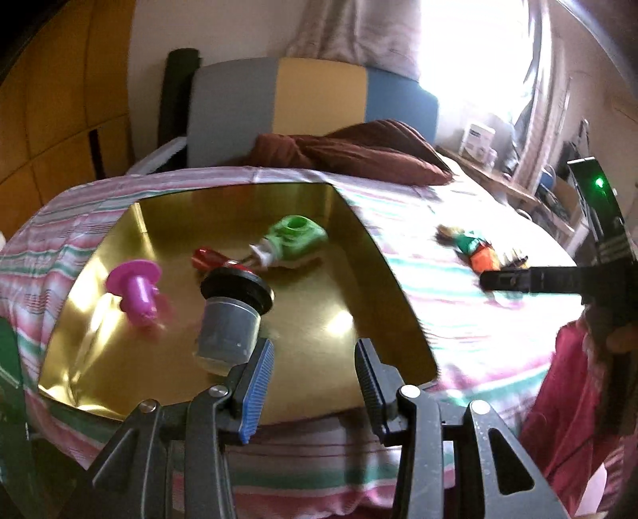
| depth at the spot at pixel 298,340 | 19.5 cm. |
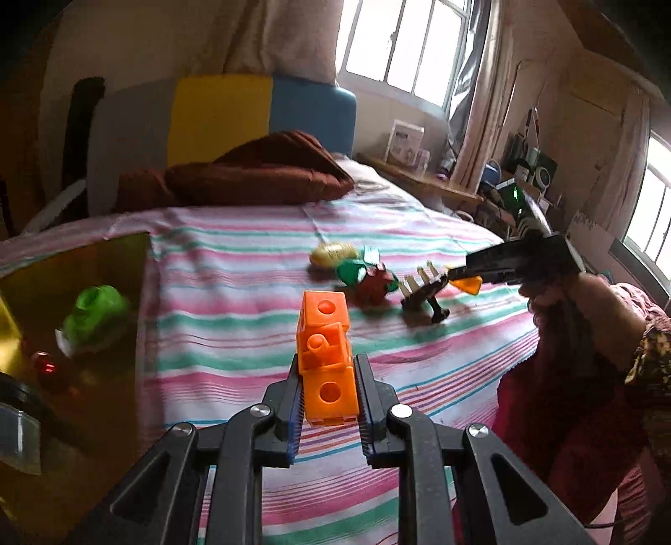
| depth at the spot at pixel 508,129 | 145.2 cm. |
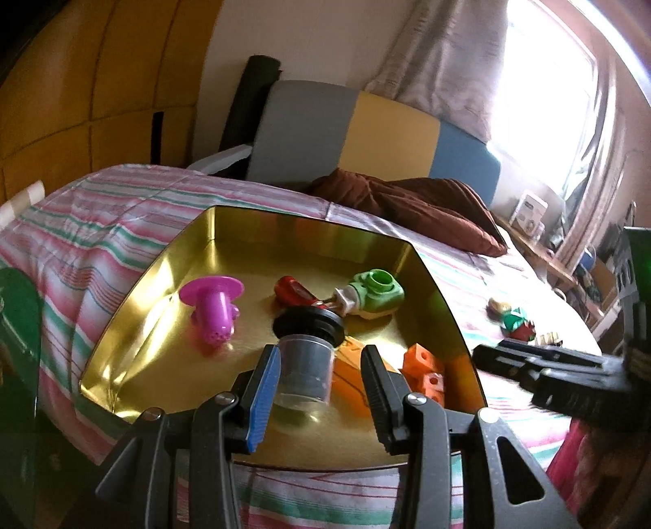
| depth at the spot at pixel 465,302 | 35.4 cm. |
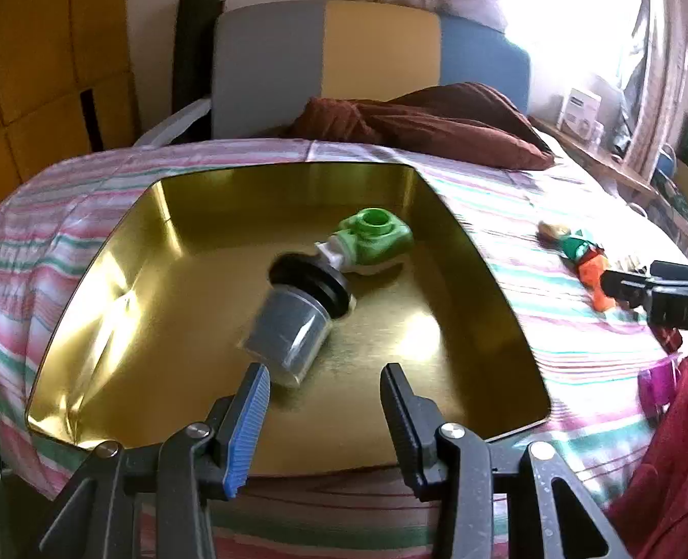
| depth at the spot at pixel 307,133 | 50.1 cm. |
